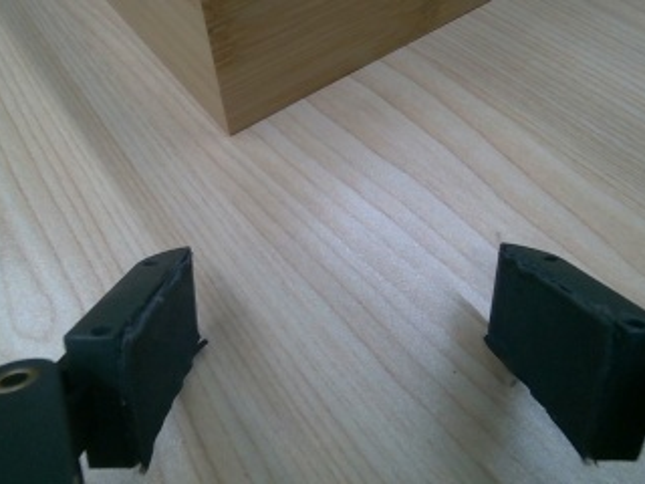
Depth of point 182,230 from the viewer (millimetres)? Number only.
117

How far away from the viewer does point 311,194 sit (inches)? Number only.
4.9

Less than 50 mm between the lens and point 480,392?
no

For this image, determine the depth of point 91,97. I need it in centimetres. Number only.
14.2

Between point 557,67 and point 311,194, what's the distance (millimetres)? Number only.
102

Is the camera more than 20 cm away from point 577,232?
no

